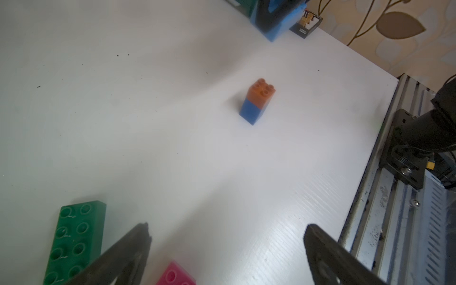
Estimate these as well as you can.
How far should I advance the hand so its fingertips are level with the green brick at (78, 236)?
A: 2.3 centimetres B: 1.5 centimetres C: 1.0 centimetres D: 3.3 centimetres
D

To have my jaws aim straight at the pink block at (174, 276), which way in my camera view: up or down?
A: down B: up
A

Gripper-to-green brick at (78, 236) alignment offset, please.
A: left by 14.0 centimetres and down by 5.5 centimetres B: right by 14.0 centimetres and up by 5.5 centimetres C: right by 14.0 centimetres and down by 5.5 centimetres D: left by 14.0 centimetres and up by 5.5 centimetres
A

Along the line the hand is pointing, how far ahead of the fingertips does the pink block at (174, 276) lie?
A: 5.3 centimetres B: 1.8 centimetres C: 9.0 centimetres D: 3.1 centimetres
B

Give me the side offset to the pink block at (174, 276), measured from the fingertips.
A: left by 5.0 centimetres B: right by 5.0 centimetres
A

